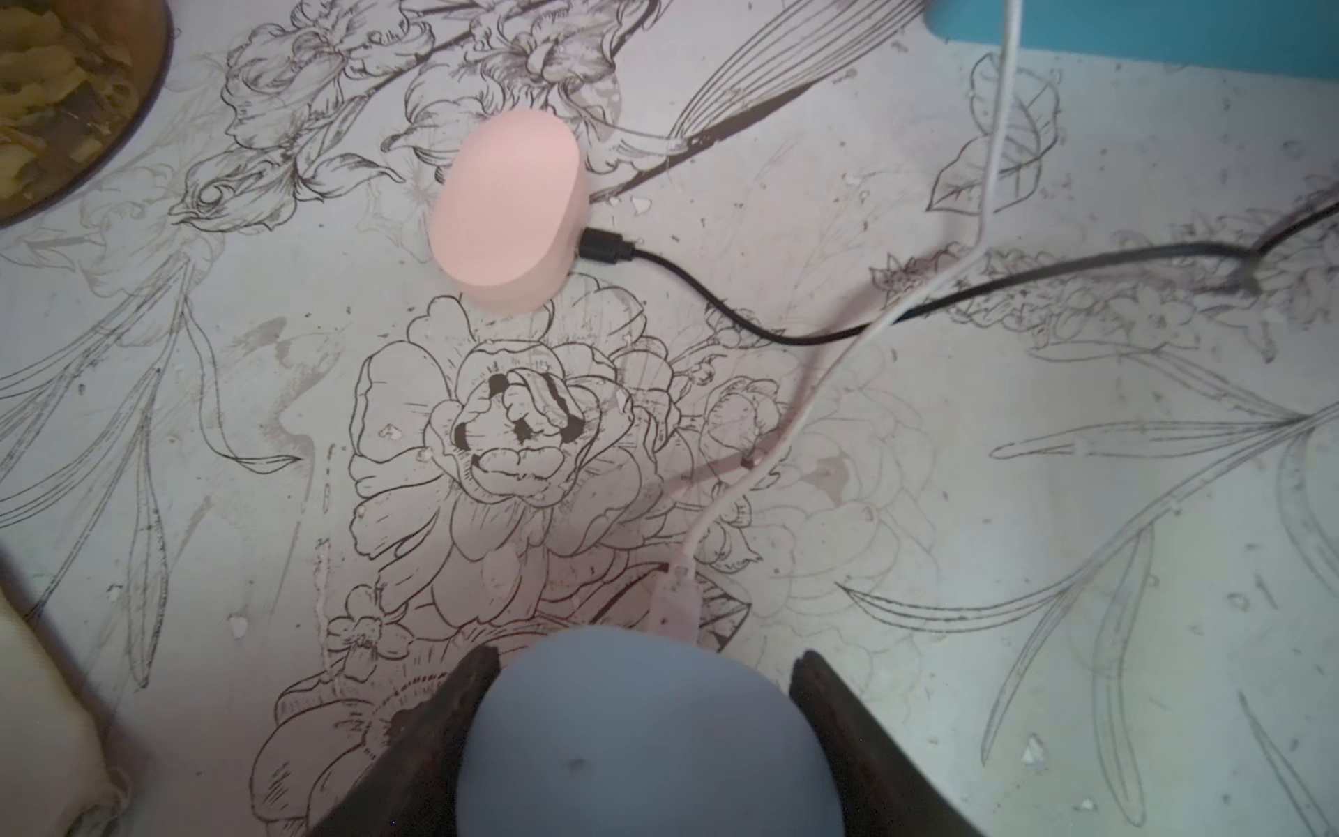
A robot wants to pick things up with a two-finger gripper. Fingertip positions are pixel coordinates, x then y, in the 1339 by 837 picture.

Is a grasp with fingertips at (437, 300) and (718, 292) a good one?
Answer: Yes

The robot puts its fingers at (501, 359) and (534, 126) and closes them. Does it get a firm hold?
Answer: Yes

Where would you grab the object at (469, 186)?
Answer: [[406, 299], [648, 182]]

